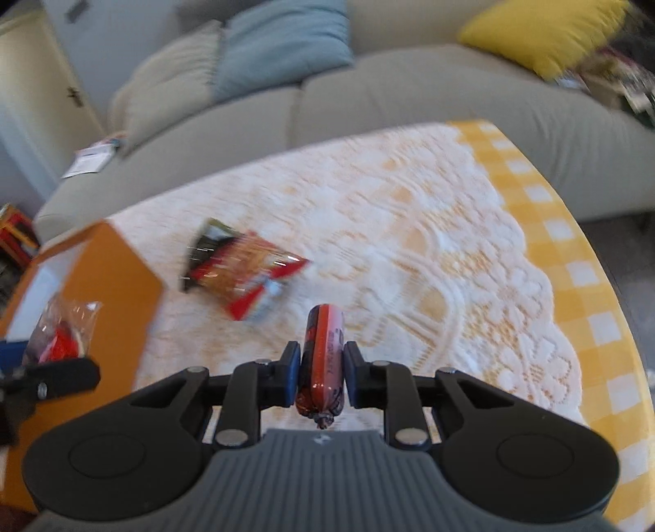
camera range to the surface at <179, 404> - 7 cm
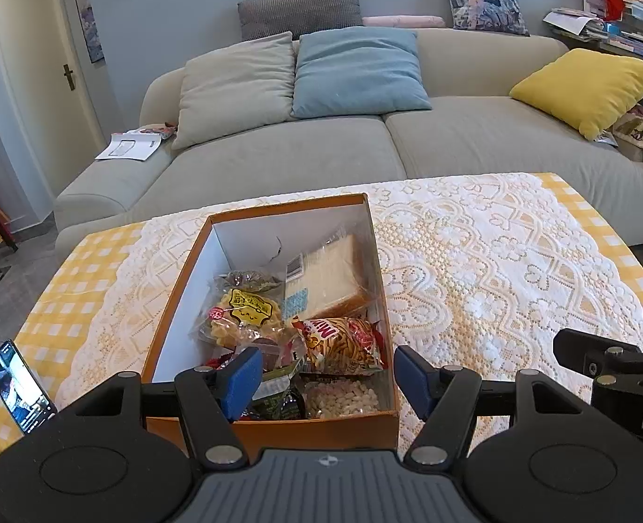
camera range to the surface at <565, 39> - 105 cm
